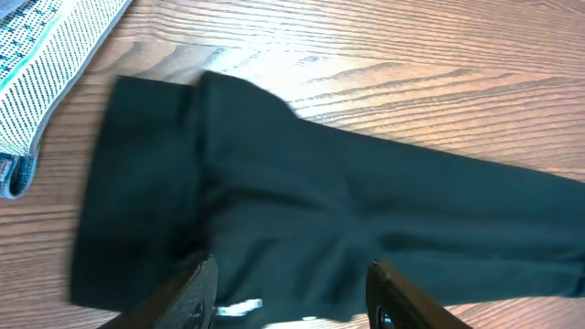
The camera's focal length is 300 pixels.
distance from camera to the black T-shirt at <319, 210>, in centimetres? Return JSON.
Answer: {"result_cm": 28.4}
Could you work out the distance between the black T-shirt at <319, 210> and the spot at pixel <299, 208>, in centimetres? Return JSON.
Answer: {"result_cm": 2.1}
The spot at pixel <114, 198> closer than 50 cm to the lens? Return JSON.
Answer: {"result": true}
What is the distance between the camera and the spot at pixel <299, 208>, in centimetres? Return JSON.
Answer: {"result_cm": 27.7}
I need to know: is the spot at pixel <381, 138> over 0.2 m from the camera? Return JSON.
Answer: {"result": true}
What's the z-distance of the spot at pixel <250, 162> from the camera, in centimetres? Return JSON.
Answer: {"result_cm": 25.8}
